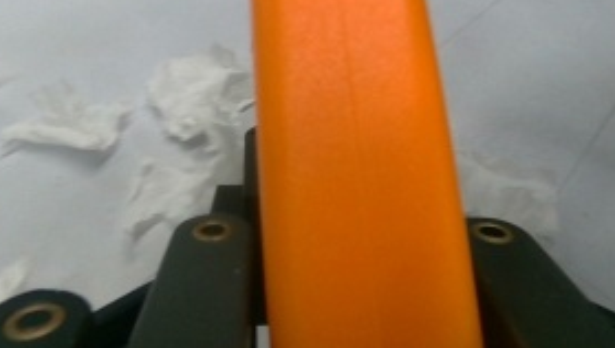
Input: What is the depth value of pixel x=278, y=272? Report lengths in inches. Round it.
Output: 3
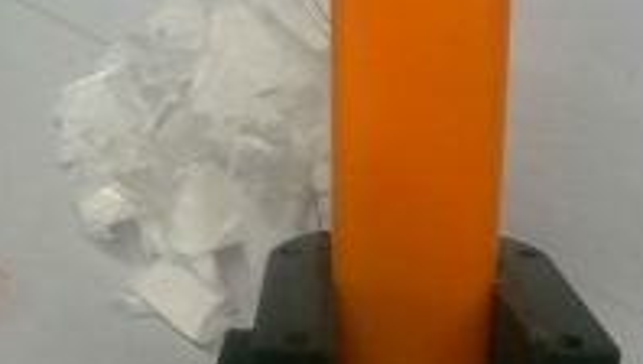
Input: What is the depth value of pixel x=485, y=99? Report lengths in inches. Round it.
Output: 3
